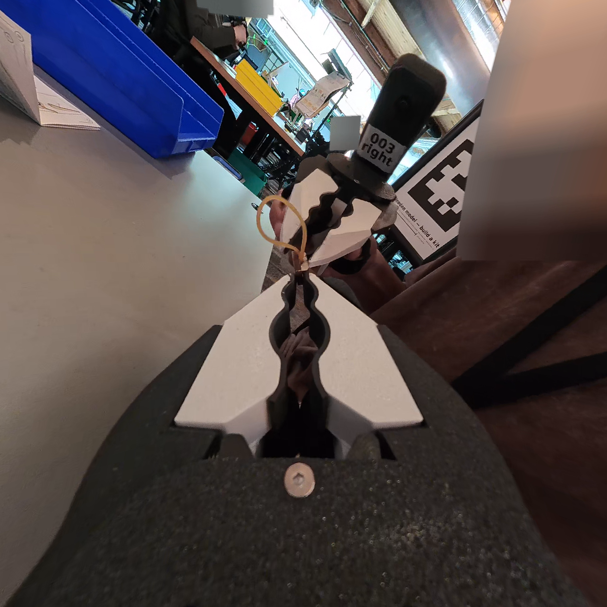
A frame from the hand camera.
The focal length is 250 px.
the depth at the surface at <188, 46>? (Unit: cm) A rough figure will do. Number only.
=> 147
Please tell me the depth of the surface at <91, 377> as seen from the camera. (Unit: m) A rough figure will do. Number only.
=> 0.16
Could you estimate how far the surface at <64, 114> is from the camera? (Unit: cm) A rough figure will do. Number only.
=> 31
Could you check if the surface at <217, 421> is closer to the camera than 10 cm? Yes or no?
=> Yes.
